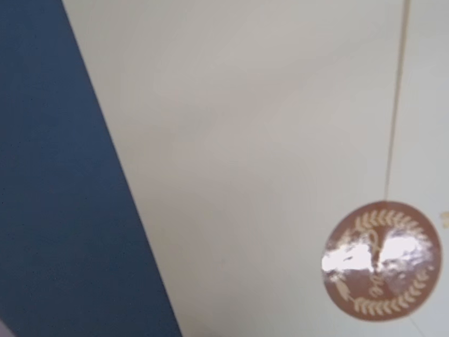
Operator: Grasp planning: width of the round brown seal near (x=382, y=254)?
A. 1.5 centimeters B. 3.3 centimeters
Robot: B.
